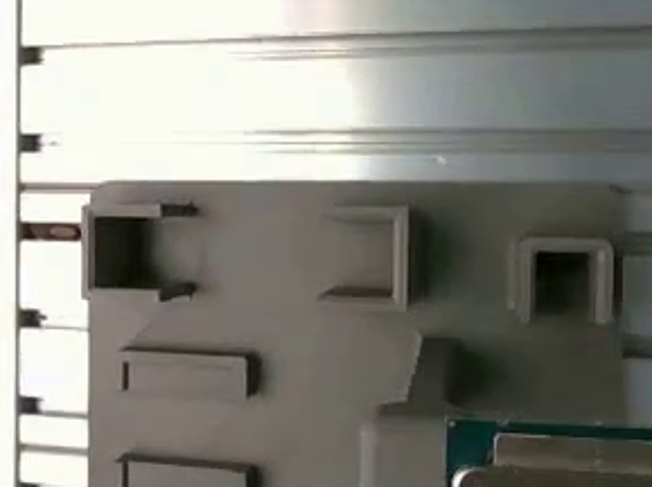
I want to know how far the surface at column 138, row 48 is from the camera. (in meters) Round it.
Approximately 0.38 m.
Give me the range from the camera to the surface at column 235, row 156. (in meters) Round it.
Approximately 0.37 m.
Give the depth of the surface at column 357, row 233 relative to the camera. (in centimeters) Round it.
Approximately 36 cm.
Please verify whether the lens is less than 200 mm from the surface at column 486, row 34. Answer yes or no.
No.
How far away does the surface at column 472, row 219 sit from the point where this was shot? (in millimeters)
Approximately 348 mm.
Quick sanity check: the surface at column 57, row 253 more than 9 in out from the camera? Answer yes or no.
Yes.
